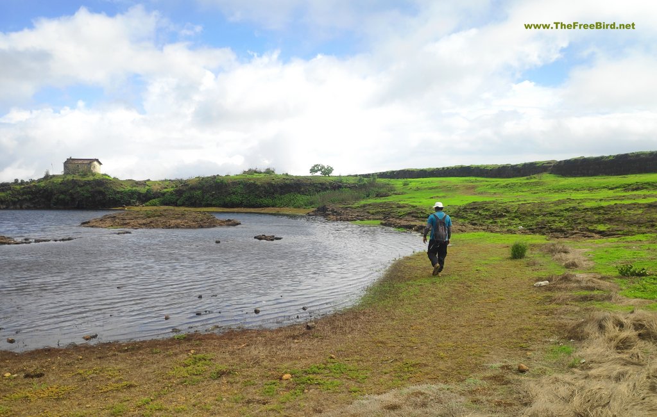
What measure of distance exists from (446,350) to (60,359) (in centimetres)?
903

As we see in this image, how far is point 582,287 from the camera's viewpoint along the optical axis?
484 inches

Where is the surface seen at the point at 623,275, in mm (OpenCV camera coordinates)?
(9729, 2223, 13172)

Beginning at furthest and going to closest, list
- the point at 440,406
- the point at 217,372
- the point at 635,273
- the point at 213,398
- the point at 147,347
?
the point at 635,273
the point at 147,347
the point at 217,372
the point at 213,398
the point at 440,406

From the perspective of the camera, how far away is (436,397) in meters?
6.18

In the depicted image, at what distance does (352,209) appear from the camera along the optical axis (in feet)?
248

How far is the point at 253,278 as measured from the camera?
19844mm

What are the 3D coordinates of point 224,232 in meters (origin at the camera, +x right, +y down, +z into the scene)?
(-12.24, 2.86, 46.84)

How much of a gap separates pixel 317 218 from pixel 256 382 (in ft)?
205

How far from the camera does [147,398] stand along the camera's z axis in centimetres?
713

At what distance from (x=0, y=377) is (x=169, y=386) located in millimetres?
3977

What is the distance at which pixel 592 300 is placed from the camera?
11.0 m

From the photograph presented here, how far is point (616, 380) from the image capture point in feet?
19.2

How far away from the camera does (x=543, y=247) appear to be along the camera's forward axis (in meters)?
22.1

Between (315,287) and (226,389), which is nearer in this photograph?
(226,389)

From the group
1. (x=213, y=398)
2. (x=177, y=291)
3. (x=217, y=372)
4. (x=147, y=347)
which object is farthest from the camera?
(x=177, y=291)

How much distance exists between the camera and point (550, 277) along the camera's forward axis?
14664mm

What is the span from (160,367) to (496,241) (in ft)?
85.6

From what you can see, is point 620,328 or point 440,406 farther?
point 620,328

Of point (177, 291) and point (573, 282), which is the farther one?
point (177, 291)

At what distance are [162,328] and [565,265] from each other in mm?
15511

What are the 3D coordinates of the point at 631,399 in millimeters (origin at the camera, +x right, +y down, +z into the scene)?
(3858, 2438, 5090)

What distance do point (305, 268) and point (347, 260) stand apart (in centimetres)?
368
